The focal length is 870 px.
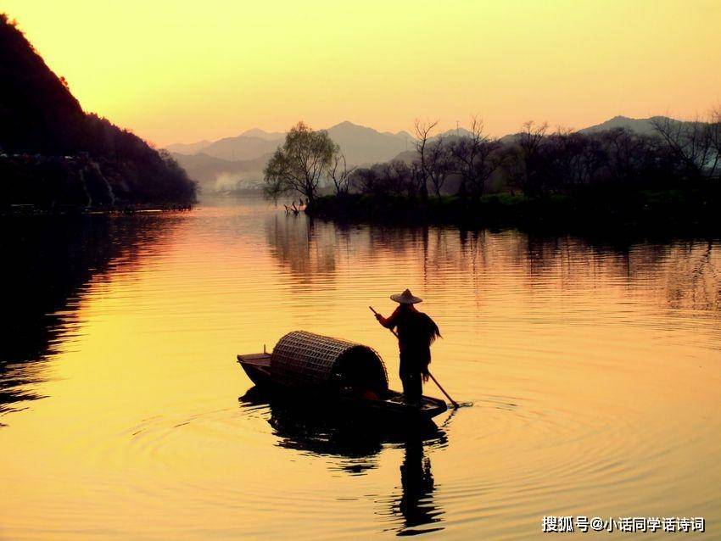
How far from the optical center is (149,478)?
14.4 meters

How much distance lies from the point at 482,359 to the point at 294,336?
18.8ft

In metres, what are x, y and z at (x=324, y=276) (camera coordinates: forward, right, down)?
(44.59, -1.84, 0.28)

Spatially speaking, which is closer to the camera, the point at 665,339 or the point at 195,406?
the point at 195,406

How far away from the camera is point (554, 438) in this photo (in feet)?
52.1

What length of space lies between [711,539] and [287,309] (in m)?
22.6

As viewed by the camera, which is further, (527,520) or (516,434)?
(516,434)

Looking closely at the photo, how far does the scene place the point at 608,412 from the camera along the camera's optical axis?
57.5 ft

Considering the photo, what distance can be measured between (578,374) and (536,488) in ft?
26.4

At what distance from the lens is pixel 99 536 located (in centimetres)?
1210

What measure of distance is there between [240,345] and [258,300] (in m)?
9.49

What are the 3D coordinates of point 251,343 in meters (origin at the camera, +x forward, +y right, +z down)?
(26.12, -3.26, 2.19)

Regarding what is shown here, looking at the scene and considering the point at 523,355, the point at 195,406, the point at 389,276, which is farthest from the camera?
the point at 389,276

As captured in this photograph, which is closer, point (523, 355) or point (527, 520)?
point (527, 520)

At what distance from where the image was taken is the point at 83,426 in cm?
1767

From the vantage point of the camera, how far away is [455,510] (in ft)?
41.8

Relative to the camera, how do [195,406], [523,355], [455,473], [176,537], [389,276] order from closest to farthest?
[176,537]
[455,473]
[195,406]
[523,355]
[389,276]

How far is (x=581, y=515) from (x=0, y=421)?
1203cm

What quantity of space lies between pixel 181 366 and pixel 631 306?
16.0 m

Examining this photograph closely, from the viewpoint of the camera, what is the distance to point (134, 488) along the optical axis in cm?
1392

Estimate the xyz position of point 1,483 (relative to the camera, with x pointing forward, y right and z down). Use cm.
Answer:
(1434, -589, 350)

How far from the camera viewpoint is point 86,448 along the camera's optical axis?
637 inches

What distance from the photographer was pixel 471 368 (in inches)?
856
